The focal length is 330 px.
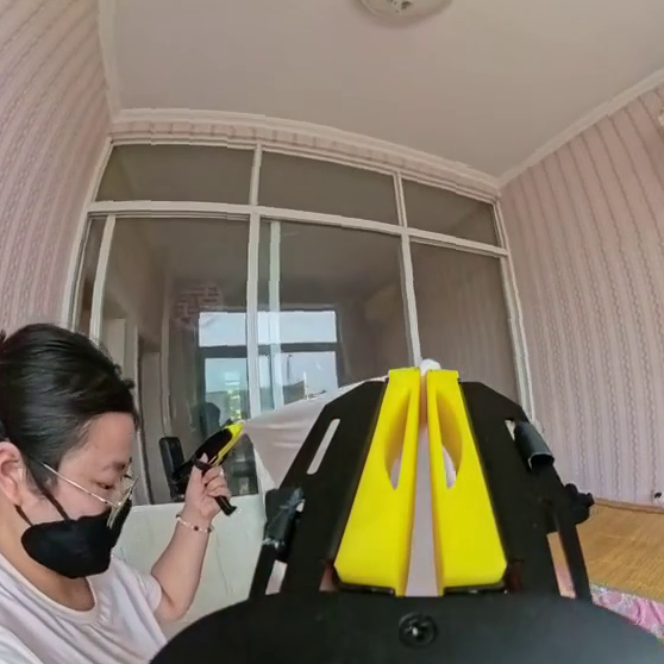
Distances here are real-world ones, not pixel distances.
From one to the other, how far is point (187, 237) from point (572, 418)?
2647 mm

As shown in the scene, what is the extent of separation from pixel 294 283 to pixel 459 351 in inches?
48.45

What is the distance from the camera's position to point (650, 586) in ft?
1.849

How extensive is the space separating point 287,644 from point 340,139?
8.330 feet

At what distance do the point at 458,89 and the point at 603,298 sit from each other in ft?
4.974

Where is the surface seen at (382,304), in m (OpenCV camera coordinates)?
(0.327, -0.186, 2.184)

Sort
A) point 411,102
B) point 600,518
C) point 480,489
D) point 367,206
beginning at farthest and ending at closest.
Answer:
point 367,206 → point 411,102 → point 600,518 → point 480,489

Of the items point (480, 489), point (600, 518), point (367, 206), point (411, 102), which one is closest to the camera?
point (480, 489)

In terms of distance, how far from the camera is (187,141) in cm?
194.9

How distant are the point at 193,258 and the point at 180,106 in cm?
103.9

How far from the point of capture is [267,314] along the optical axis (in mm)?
2013

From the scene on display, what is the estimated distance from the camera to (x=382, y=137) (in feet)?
7.165

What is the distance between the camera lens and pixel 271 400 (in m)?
1.931

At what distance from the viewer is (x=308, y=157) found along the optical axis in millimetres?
2161

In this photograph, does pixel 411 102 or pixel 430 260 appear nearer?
pixel 411 102

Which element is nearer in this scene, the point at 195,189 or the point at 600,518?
the point at 600,518

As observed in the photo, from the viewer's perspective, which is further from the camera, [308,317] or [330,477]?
[308,317]

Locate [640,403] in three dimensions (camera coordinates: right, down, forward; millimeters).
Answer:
(1632, 356, 1242)

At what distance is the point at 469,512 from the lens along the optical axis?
0.197 feet

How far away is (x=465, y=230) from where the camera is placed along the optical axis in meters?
2.387

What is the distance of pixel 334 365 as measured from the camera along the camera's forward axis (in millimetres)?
2063

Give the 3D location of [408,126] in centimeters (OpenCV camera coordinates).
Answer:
(44.6, -140.7, 202.3)

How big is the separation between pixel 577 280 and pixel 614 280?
10.52 inches
